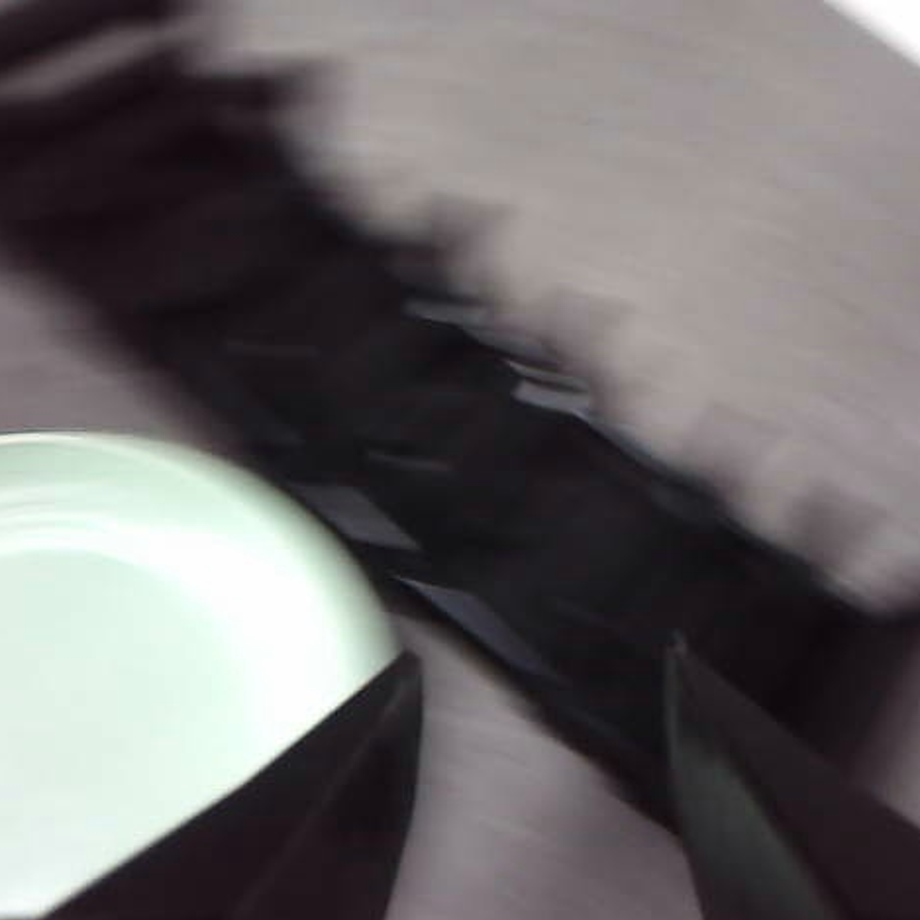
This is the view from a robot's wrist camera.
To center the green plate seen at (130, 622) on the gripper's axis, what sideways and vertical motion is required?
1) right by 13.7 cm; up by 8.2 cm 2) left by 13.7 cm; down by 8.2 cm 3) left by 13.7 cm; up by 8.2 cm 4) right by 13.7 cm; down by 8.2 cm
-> 2
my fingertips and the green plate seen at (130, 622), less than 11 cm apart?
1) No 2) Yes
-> 1
